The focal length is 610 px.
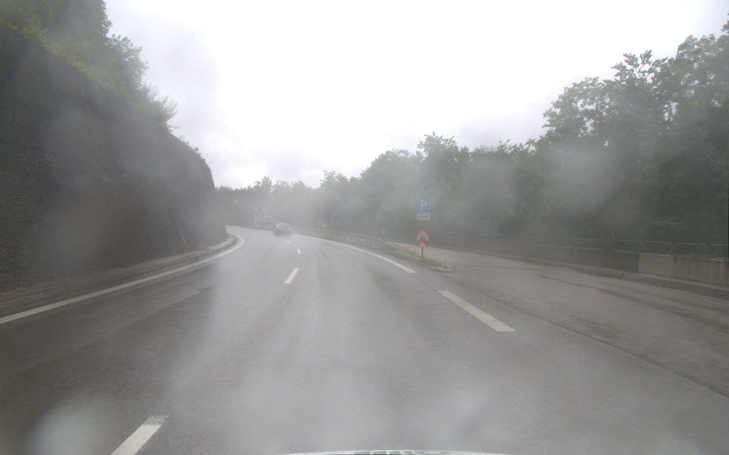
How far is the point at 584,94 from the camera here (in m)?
55.7

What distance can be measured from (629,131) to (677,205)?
978 cm

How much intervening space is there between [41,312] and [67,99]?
9.65 meters

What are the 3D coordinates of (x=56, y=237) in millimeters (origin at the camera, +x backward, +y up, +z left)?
(-15382, -337, 7871)

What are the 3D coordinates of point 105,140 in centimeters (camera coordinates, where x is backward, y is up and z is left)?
(-2115, 276, 913)

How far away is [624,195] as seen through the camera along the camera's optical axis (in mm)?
34573

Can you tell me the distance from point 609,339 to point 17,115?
14.2 m

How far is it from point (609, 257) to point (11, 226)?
2152 centimetres

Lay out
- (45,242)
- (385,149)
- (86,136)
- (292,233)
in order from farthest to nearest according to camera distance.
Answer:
(292,233) → (385,149) → (86,136) → (45,242)

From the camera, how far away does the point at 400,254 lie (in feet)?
88.2

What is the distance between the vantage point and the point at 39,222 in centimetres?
1453

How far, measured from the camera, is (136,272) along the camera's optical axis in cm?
1856

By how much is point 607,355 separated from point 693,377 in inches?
44.8

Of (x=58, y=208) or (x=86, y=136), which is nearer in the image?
(x=58, y=208)

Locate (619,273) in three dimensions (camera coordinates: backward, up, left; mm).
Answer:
(-22231, -1727, -9029)

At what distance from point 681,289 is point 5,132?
715 inches

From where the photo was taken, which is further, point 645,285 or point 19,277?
point 645,285

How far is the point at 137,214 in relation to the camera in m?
22.3

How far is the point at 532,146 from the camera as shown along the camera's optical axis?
2514 inches

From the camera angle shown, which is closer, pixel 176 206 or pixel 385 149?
pixel 385 149

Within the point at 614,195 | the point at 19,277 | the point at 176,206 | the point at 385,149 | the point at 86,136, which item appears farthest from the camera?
the point at 614,195

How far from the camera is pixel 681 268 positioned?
19.5m

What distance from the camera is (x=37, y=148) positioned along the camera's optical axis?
50.6 feet
